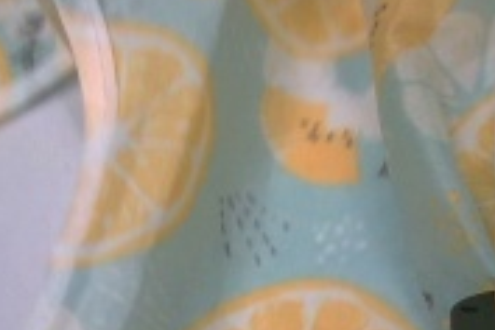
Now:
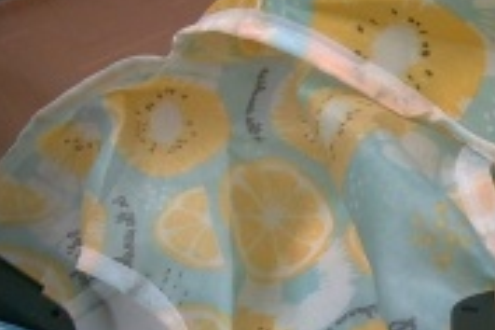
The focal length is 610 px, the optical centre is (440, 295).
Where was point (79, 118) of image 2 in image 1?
out of view
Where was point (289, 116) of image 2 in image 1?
out of view
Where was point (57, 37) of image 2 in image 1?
out of view
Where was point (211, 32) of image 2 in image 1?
out of view
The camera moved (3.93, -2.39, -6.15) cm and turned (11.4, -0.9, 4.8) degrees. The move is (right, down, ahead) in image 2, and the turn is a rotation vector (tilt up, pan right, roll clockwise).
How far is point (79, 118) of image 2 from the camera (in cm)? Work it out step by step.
In image 1: out of view, so can't triangulate
Estimated depth: about 21.0 cm
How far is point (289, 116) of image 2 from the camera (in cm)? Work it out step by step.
In image 1: out of view, so can't triangulate
Estimated depth: about 18.6 cm
